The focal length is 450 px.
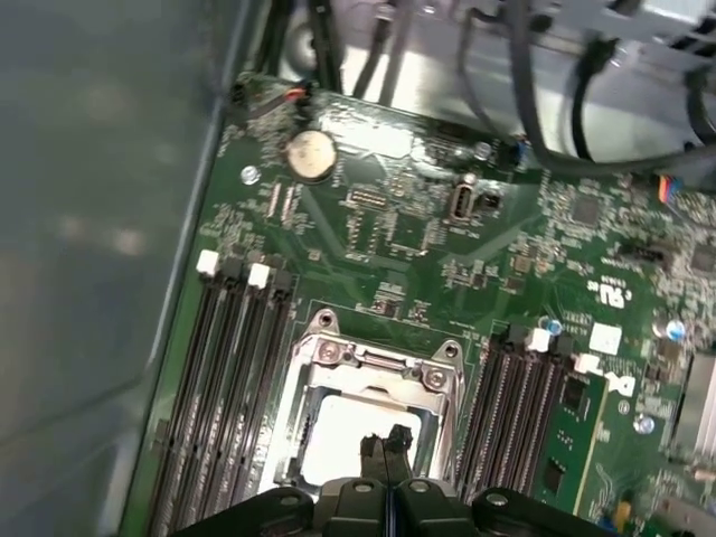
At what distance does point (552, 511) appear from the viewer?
0.097 metres

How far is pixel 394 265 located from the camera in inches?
7.61

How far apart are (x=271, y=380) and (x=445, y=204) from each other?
107 mm

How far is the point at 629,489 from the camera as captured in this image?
19.7cm

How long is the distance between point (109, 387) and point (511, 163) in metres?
0.183

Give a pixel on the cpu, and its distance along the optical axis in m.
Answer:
[337, 437], 0.183 m

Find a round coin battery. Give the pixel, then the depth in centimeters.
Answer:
(311, 154), 18.6 centimeters

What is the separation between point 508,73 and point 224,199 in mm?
145

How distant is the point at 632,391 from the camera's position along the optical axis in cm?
19.7

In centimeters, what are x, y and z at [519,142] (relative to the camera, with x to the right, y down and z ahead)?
(6.4, -5.2, 17.4)

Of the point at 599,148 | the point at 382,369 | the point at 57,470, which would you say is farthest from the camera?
the point at 599,148

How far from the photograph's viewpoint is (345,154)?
0.193 m

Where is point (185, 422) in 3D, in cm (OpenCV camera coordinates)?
(-7.3, 6.3, 18.8)

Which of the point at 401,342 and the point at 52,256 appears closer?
the point at 52,256

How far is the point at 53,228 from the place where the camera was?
4.05 inches

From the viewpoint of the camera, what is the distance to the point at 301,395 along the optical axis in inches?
7.45

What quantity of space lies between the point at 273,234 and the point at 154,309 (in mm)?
56

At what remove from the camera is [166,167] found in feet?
0.505

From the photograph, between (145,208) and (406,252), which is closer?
(145,208)
